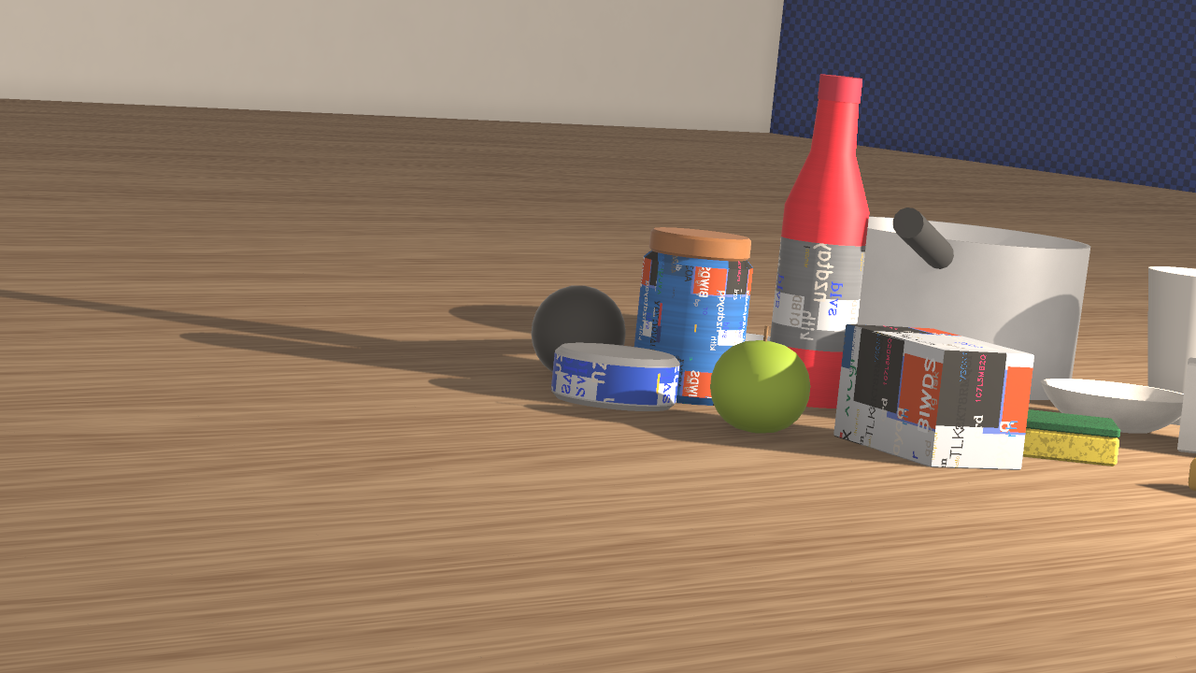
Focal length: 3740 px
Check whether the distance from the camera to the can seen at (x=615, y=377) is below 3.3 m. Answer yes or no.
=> yes
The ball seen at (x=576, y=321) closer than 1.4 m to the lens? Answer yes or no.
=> no
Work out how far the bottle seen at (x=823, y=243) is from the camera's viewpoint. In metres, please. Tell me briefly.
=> Relative to the camera, the bottle seen at (x=823, y=243) sits at a depth of 2.61 m.
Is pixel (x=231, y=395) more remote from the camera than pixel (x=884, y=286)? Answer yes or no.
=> no
